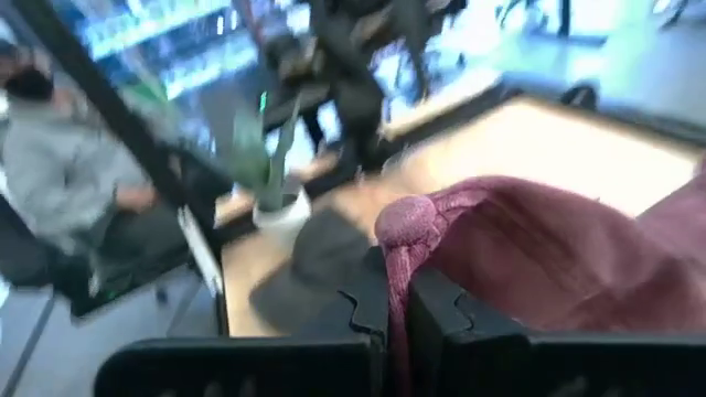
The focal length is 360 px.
Prompt: Any idea how far the spot at column 180, row 141 is from the maroon hat at column 403, row 225?
Response: 0.582 meters.

Prompt: Any idea how far the spot at column 666, row 18 is from the spot at column 662, row 47?
Response: 0.561 meters.

Prompt: Any idea how far the seated person at column 76, row 175 is from the spot at column 494, row 224?
Response: 1.627 meters.

Prompt: Any idea how far the spot at column 526, row 20 is from the spot at column 340, row 243?
Response: 4.120 meters.

Prompt: Range to the spot at column 662, row 47?
Response: 2.498 meters.

Prompt: Depth to the spot at column 526, row 20, please.
Response: 3.702 meters.

Prompt: What depth does the camera see the maroon hat at column 403, row 225 at?
Response: 0.095 meters.

Prompt: Can you tell if the seated person at column 76, row 175 is more than 0.8 meters away from the camera?
Response: Yes.

